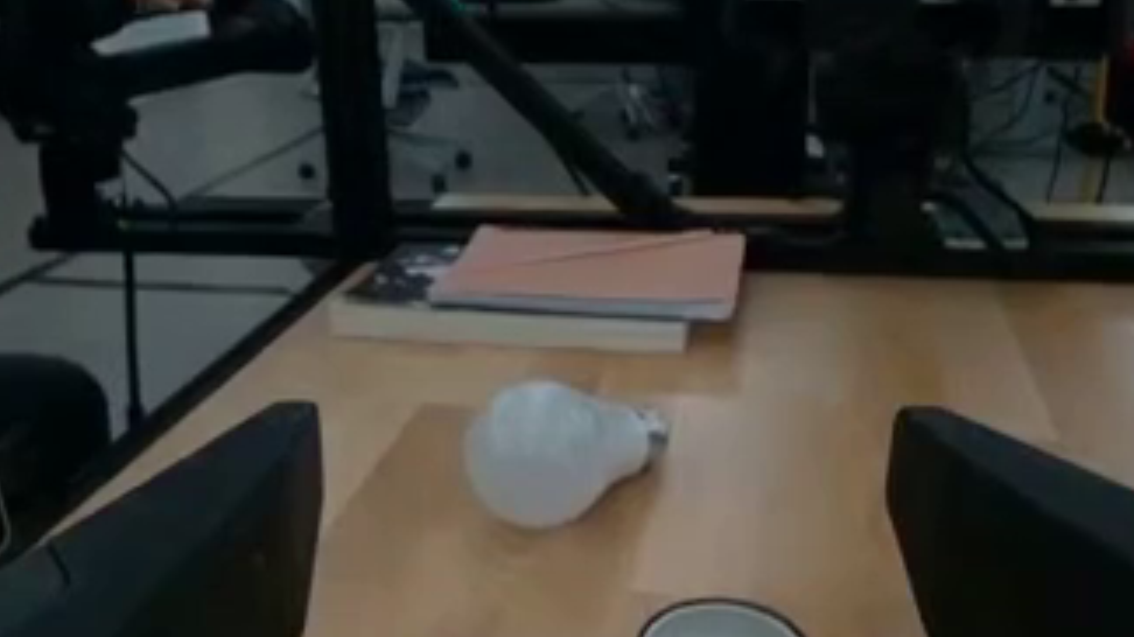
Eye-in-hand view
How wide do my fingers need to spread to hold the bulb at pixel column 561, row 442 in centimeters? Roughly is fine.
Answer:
7
